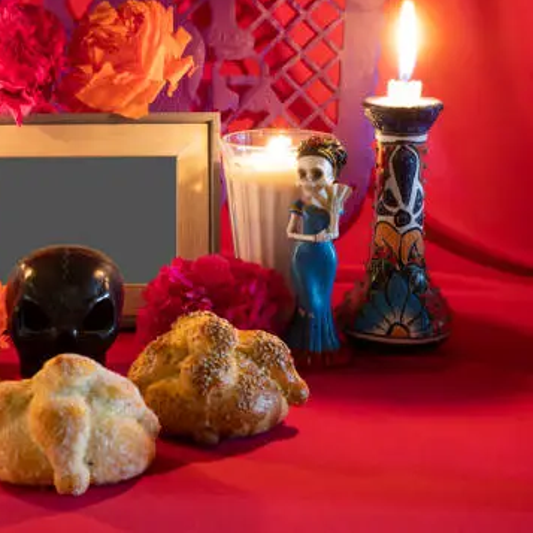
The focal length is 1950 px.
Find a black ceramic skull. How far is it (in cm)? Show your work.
Location: (63, 305)
Endpoints: (20, 369), (106, 256)
Apparent size = sqrt((106 - 20)^2 + (369 - 256)^2) = 142 px
True size ≈ 9.4 cm
Distance from the camera = focal length * true size / apparent size = 1950 * 9.4 / 142 = 129.1 cm
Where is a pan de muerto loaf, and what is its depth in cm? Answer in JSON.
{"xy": [64, 427], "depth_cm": 116.6}
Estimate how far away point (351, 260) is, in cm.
160.6
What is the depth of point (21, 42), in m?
1.418
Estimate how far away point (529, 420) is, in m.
1.272
